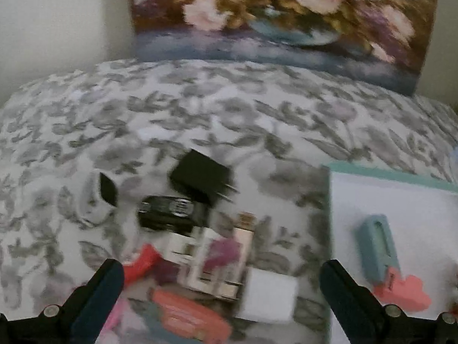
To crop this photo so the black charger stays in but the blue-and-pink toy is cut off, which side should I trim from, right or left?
right

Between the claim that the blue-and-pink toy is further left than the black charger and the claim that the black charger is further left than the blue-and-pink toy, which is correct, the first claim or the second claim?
the second claim

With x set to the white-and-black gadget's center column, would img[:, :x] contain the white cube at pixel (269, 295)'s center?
no

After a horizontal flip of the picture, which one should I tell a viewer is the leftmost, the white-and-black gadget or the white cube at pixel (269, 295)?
the white cube

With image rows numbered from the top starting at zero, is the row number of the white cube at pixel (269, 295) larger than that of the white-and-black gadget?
yes

